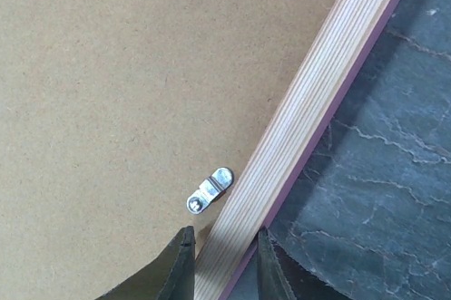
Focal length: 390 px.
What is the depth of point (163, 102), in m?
0.162
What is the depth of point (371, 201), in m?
0.146
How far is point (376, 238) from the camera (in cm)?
14.6
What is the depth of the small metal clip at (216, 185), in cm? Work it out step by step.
True span ~ 2.4 cm
Edge pixels: (188, 208), (232, 172)
Apparent span = sqrt((232 - 188)**2 + (208 - 172)**2) = 57 px
Depth = focal length * true span / apparent span = 390 * 2.4 / 57 = 16.4 cm
